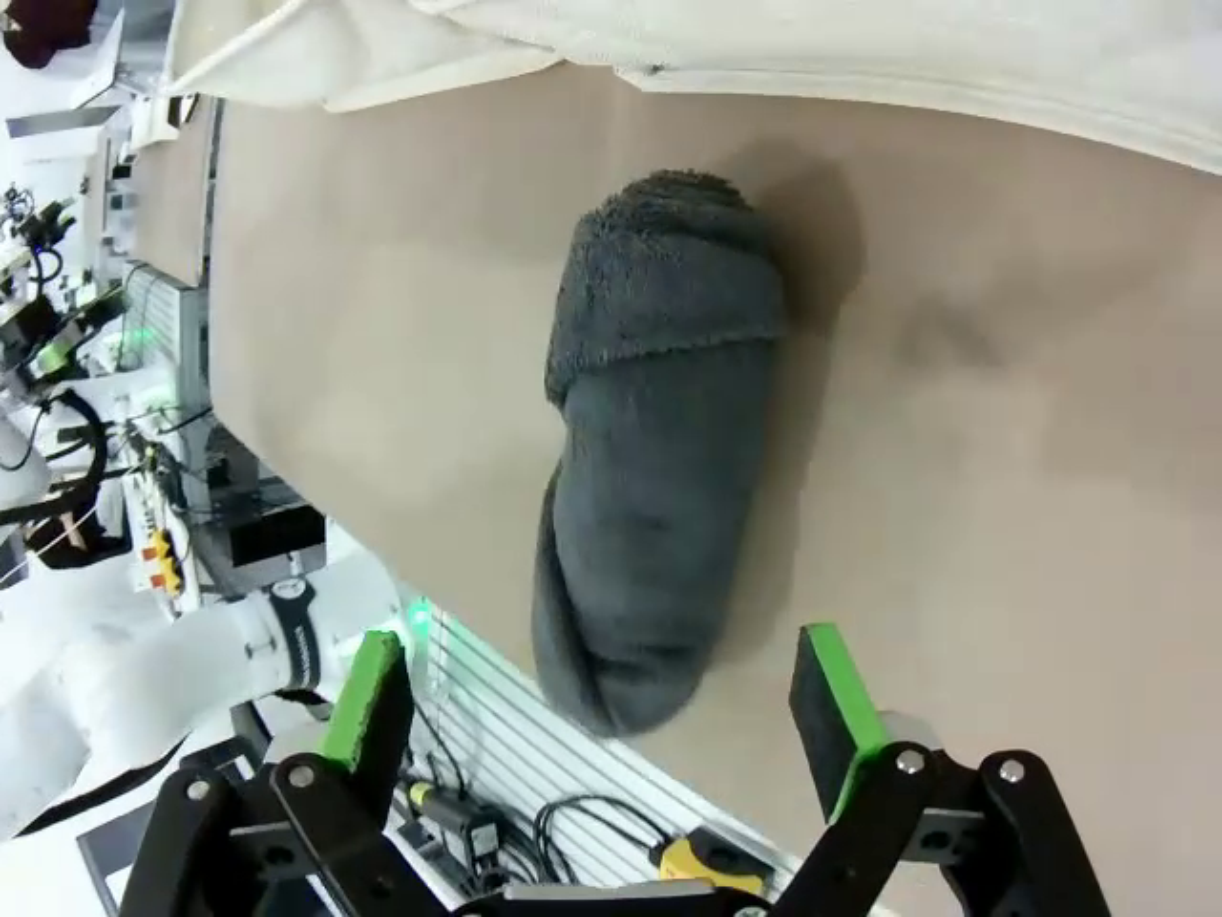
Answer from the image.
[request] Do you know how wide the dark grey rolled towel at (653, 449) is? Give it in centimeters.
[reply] 6.7
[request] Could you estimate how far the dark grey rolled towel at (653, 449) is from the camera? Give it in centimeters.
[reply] 21.4
